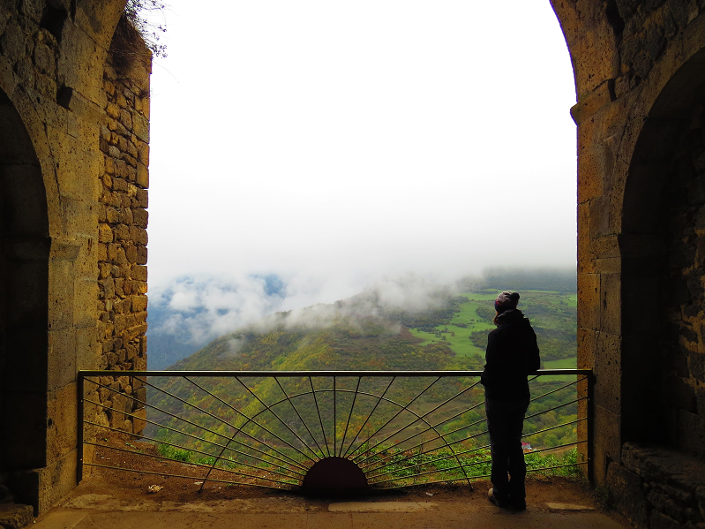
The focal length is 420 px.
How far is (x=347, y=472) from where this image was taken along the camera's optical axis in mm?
3336

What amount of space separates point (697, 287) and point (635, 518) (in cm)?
161

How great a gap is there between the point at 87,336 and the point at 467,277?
53.9 feet

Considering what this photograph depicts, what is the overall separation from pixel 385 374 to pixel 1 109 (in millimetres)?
3165

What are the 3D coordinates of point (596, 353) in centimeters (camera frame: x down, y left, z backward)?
(72, -196, -341)

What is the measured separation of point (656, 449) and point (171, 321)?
30275 millimetres

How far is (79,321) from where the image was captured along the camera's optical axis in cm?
334

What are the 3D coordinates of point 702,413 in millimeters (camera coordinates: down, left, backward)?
(958, -2246, -2731)

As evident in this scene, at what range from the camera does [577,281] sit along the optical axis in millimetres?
3756

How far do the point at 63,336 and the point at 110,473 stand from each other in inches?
56.3

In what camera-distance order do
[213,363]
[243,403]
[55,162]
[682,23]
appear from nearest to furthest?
1. [682,23]
2. [55,162]
3. [243,403]
4. [213,363]

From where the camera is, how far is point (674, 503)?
2.56m

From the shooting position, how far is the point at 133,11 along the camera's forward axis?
464 cm

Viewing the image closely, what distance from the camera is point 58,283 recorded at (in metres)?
3.11

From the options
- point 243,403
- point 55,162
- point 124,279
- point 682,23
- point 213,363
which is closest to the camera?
point 682,23

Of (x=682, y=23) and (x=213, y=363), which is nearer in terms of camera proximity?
(x=682, y=23)

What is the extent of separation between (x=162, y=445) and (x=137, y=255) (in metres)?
2.15

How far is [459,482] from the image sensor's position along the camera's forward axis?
139 inches

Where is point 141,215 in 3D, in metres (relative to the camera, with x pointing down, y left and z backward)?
(-0.59, 2.53, -5.09)

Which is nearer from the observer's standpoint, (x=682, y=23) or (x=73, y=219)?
(x=682, y=23)

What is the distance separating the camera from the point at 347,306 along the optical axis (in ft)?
68.9

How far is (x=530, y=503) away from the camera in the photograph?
3.18m

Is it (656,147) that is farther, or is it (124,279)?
(124,279)
